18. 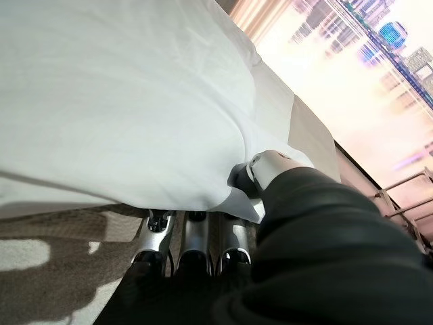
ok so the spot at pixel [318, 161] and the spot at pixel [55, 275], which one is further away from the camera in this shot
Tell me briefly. Looks like the spot at pixel [318, 161].
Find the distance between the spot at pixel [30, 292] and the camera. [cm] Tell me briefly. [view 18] About 19.9 cm from the camera.
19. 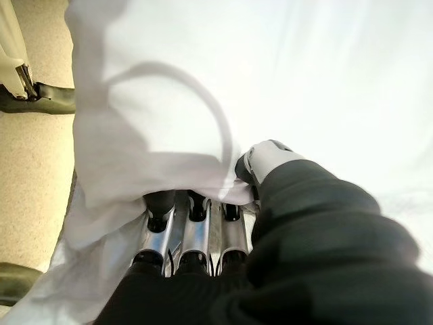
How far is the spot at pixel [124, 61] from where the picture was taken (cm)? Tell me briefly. Roughly 8.2 cm.
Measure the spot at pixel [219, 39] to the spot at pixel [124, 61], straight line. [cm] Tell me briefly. Around 3.9 cm, point to point.
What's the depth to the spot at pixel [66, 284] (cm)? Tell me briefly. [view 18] I'd estimate 21.6 cm.
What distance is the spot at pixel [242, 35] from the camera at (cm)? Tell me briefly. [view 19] That's 8.9 cm.
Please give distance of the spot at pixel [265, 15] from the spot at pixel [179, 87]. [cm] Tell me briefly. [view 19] My estimate is 4.9 cm.
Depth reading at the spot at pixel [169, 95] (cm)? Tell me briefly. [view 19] The depth is 8.5 cm.
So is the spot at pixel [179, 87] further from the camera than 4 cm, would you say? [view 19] yep
